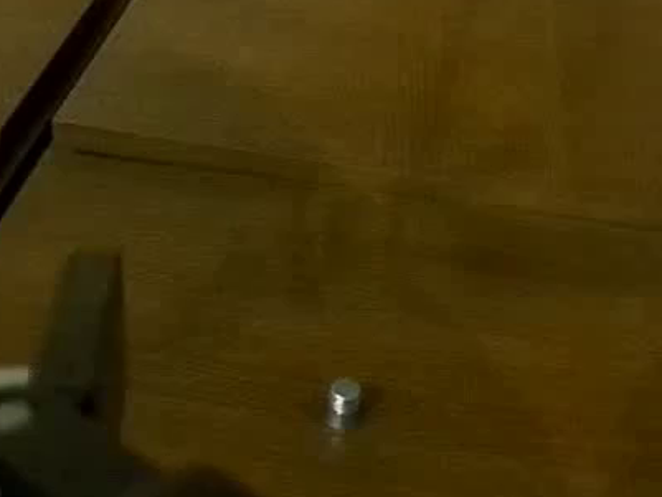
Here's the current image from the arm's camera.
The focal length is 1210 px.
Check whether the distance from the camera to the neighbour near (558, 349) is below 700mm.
Yes
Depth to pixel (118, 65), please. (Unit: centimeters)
The camera is 67.7cm from pixel (118, 65).
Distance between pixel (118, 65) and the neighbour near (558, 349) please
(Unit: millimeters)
Close to 302mm.
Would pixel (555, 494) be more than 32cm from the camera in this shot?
Yes
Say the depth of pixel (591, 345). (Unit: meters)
Depth: 0.530m.
